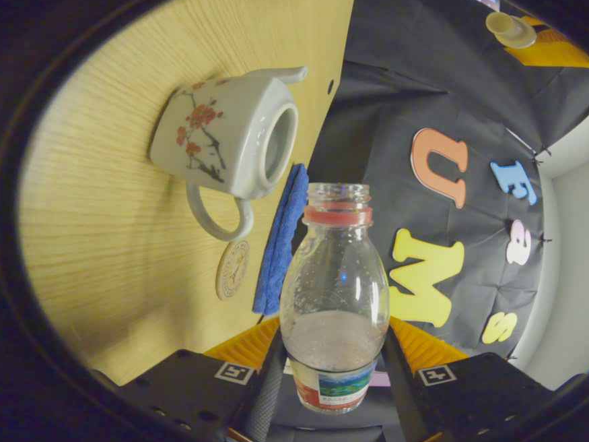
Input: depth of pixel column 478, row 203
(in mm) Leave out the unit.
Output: 676
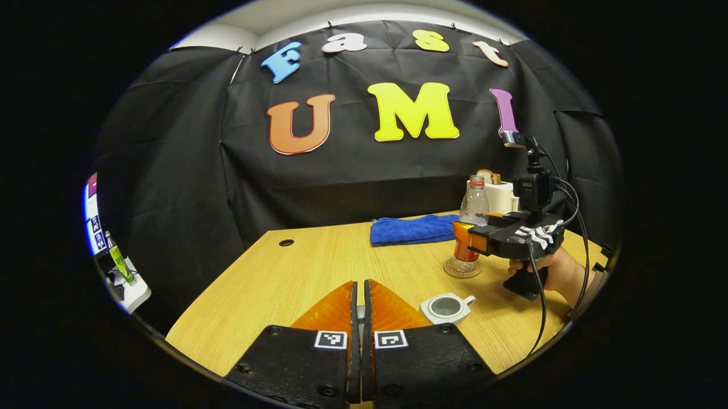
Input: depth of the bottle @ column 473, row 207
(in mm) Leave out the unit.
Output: 270
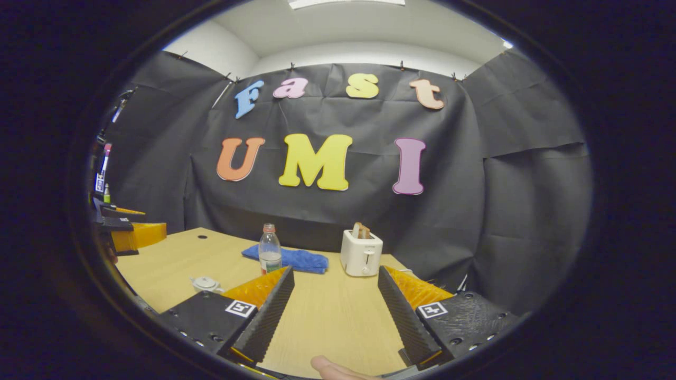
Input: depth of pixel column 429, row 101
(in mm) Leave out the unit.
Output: 722
